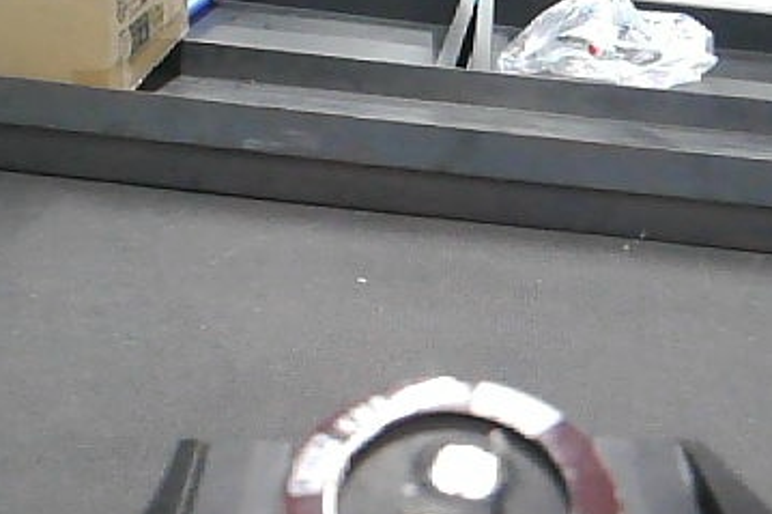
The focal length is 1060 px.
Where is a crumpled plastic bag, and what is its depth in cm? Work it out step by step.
Location: (611, 39)
Edges: (524, 28), (712, 47)
Span in pixels = √((712 - 524)² + (47 - 28)²) = 189 px
Real span ≈ 26.7 cm
Depth = focal length · real span / span in pixels = 1060 · 26.7 / 189 = 149.7 cm
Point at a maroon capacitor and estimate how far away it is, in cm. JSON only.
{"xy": [450, 508], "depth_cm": 9.0}
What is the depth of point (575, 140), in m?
0.78
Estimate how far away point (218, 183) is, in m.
0.81
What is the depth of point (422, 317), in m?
0.68
